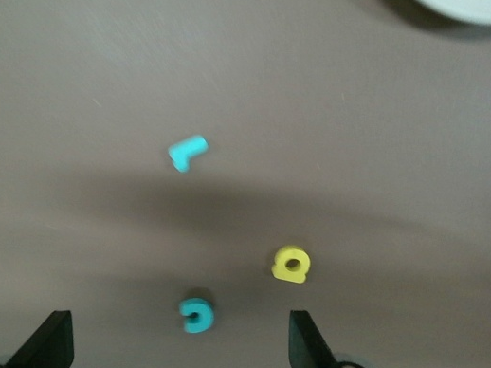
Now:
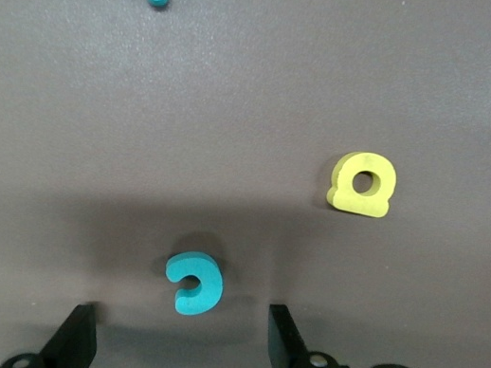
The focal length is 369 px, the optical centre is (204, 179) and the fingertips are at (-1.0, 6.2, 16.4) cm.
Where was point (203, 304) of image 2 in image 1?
[200, 327]
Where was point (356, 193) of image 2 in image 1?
[287, 270]
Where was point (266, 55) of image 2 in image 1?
[239, 196]
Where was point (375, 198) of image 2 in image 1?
[298, 273]
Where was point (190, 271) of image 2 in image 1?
[194, 310]
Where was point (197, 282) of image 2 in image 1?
[198, 315]
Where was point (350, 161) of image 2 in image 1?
[284, 253]
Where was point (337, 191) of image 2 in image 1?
[276, 269]
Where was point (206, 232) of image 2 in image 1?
[203, 288]
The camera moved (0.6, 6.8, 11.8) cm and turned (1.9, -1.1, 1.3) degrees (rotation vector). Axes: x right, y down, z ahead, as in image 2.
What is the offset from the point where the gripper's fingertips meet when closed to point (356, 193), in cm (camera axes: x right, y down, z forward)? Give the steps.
Same point in image 1: (287, 270)
Lens distortion: small
With the camera's turn undone = (287, 270) rotated by (-1.9, 1.1, -1.3) degrees = (297, 282)
Shift in y = 282 - 193 = 89 px
Pixels from centre = 282 - 179 = 103 px
Depth = (focal length × move down - pixels from centre × move ahead) / shift = (369 × 6.8 - 103 × 11.8) / 89 = (2509.2 - 1215.4) / 89 = 1293.8 / 89 = 14.5 cm
Right of the camera = (x - centre x) × depth / focal length = (356 - 204) × 14.5 / 369 = 6.0 cm
Down from the camera = (y - centre y) × depth / focal length = (193 - 179) × 14.5 / 369 = 0.6 cm
From the fingertips = (right, down, depth) - fingertips = (6.0, 0.6, 14.5) - (-1.0, 6.2, 16.4) = (7.0, -5.6, -1.9) cm
If I closed now, would that point be between the fingertips? no
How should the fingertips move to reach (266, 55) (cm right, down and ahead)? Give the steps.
Same point in image 1: (239, 196)
Lens distortion: small
With the camera's turn undone = (239, 196) rotated by (-1.9, 1.1, -1.3) degrees = (247, 207)
Shift in y = 207 - 55 = 152 px
Pixels from centre = 207 - 179 = 28 px
Depth = (focal length × move down - pixels from centre × move ahead) / shift = (369 × 6.8 - 28 × 11.8) / 152 = (2509.2 - 330.4) / 152 = 2178.8 / 152 = 14.3 cm
Right of the camera = (x - centre x) × depth / focal length = (266 - 204) × 14.3 / 369 = 2.4 cm
Down from the camera = (y - centre y) × depth / focal length = (55 - 179) × 14.3 / 369 = -4.8 cm
From the fingertips = (right, down, depth) - fingertips = (2.4, -4.8, 14.3) - (-1.0, 6.2, 16.4) = (3.4, -11.0, -2.1) cm
If I closed now, would that point be between the fingertips? no
